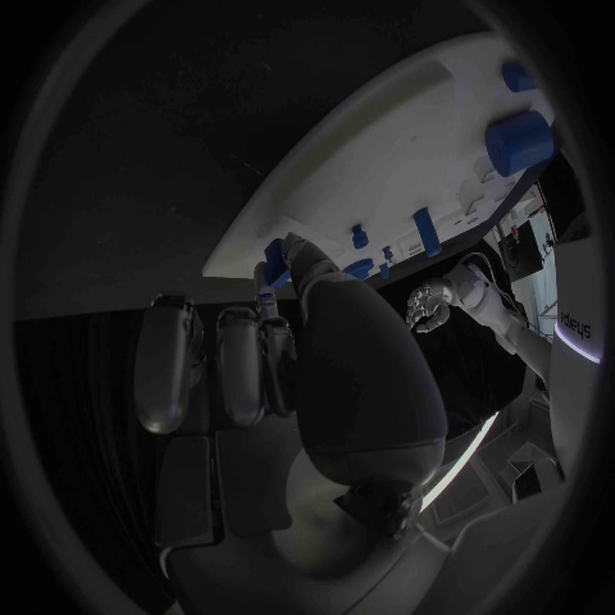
board position in the image ... (372, 160)
the spot at pixel (231, 205) compared to the spot at pixel (287, 117), nearer ... The spot at pixel (287, 117).
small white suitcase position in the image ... Small white suitcase not visible.
